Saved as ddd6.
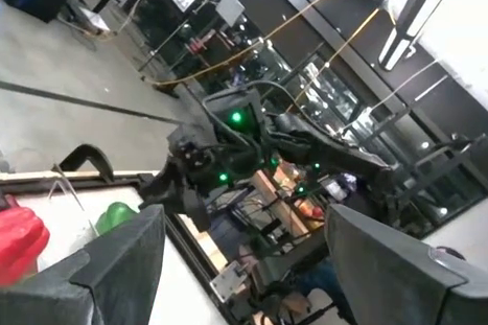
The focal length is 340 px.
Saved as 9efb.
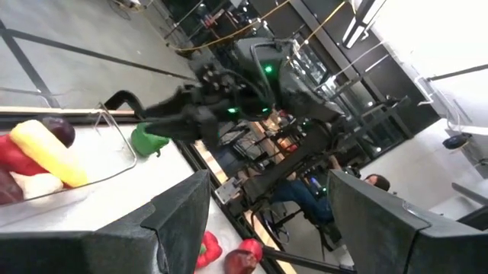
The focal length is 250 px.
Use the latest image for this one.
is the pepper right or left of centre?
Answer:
left
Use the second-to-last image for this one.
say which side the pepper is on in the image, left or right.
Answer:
left
